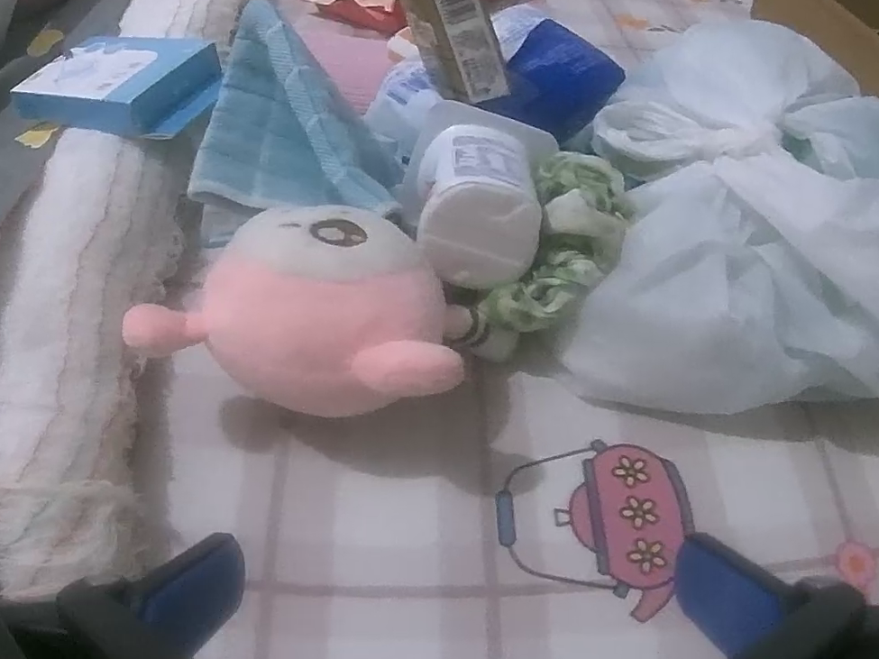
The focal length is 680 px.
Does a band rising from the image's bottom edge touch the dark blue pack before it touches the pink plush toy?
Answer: no
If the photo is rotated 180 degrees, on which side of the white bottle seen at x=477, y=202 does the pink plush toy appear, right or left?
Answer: right
